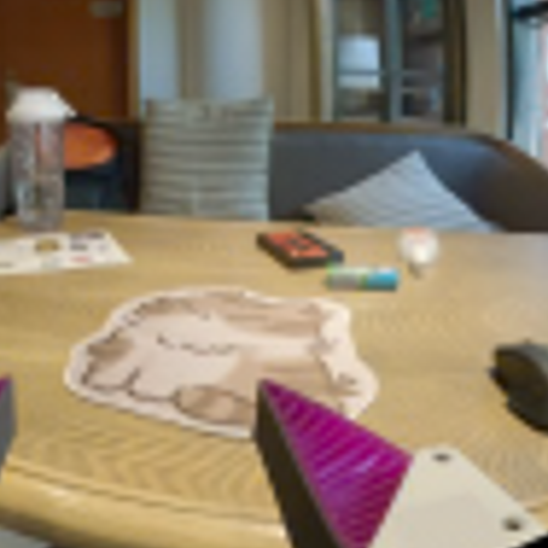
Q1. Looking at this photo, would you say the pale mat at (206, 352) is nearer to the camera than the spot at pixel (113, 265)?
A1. yes

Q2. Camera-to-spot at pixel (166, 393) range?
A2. I'd estimate 36.4 cm.

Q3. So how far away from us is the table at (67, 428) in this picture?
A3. Close to 30.9 cm.

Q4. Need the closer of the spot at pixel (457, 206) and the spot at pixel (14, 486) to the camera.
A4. the spot at pixel (14, 486)

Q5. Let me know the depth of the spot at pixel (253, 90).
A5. 276.2 cm or so.

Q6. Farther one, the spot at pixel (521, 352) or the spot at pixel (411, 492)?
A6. Probably the spot at pixel (521, 352).

